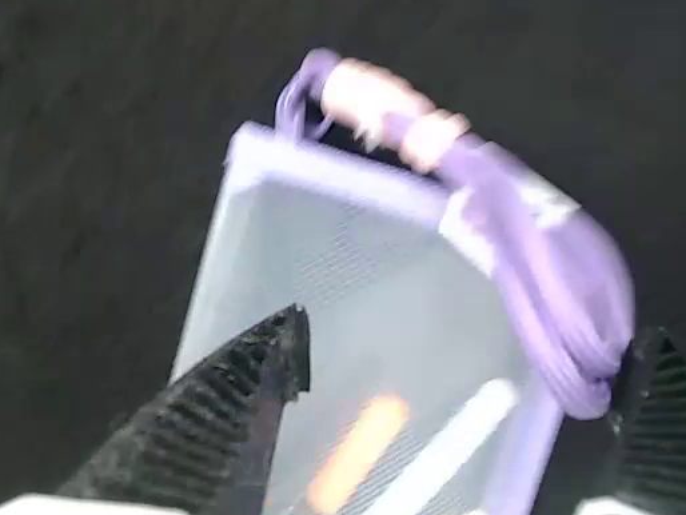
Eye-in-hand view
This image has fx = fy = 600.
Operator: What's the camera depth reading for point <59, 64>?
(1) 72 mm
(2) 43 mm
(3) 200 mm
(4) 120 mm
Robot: 3
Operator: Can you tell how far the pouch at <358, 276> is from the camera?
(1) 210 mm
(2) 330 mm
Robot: 1
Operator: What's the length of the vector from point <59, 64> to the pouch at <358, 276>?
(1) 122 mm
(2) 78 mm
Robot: 1
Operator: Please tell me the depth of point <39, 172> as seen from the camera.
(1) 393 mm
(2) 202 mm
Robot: 2
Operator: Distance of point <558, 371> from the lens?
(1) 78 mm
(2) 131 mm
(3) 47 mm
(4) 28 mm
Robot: 2
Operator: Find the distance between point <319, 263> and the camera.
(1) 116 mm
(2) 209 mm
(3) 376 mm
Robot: 2
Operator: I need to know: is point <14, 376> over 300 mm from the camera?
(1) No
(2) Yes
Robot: 1
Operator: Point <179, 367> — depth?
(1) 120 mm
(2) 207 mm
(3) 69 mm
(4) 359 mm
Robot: 2
